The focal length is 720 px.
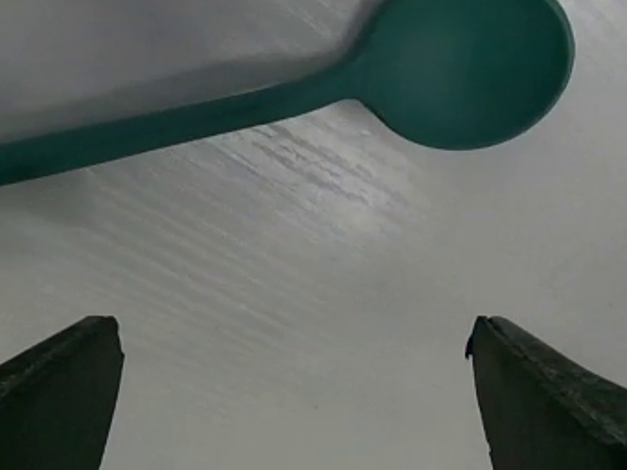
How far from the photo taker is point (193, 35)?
0.475 ft

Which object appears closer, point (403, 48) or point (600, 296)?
point (403, 48)

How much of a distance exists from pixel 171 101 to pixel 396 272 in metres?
0.080

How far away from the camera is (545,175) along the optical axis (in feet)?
0.627

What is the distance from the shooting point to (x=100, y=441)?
0.443ft

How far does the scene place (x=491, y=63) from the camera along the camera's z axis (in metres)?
0.157

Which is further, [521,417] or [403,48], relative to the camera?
[403,48]

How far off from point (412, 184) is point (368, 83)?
0.035 m

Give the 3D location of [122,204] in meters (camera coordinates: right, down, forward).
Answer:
(-0.043, -0.007, 0.164)

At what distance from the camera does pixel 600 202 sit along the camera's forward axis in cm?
20.3

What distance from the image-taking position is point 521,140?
182 millimetres

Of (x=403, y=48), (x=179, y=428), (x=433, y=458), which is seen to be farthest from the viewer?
(x=433, y=458)

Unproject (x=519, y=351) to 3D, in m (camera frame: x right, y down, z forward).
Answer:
(0.034, 0.019, 0.117)

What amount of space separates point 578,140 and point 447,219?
3.9 centimetres

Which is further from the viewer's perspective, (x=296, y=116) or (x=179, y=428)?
(x=179, y=428)

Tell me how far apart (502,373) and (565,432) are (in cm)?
3.2

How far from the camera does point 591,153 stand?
0.191 metres

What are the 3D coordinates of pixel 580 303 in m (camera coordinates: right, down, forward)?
(0.085, 0.022, 0.228)

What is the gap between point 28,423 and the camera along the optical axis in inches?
4.03

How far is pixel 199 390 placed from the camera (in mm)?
207

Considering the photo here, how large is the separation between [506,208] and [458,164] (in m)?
0.023

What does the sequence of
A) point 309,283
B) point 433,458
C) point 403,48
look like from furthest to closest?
point 433,458 → point 309,283 → point 403,48

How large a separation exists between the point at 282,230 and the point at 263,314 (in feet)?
0.093
